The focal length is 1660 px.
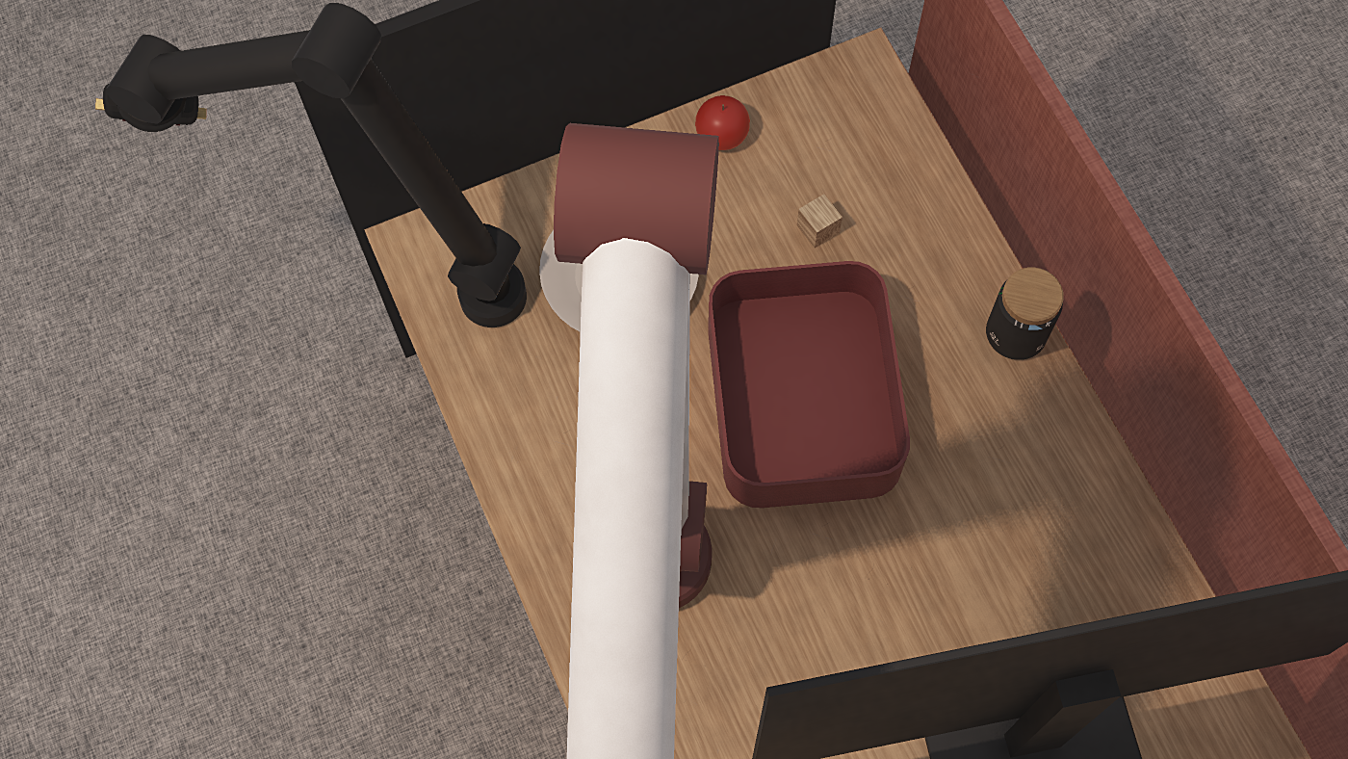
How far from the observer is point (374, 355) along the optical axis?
2686 mm

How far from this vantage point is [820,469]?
189.4 cm

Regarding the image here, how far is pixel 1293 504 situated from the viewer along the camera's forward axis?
1730 mm

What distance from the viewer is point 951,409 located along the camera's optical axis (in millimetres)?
1924

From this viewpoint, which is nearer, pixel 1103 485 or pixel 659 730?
pixel 659 730

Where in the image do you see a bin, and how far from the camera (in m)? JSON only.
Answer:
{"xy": [807, 384], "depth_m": 1.934}

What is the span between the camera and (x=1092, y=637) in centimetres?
136.8

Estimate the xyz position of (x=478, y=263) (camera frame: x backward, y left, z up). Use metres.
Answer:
(-1.855, 0.219, 0.130)

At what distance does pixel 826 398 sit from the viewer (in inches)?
75.89

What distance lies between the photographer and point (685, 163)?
1.08 metres

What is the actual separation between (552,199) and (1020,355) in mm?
595

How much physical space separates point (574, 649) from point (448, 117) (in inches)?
45.84

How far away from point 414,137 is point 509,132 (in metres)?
0.55

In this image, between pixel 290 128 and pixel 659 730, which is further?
pixel 290 128

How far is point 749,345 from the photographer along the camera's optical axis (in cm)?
195.4

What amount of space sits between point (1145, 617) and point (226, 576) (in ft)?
5.29

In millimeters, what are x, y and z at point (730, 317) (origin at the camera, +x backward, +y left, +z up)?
(-1968, -67, 74)

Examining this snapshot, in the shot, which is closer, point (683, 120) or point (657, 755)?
point (657, 755)
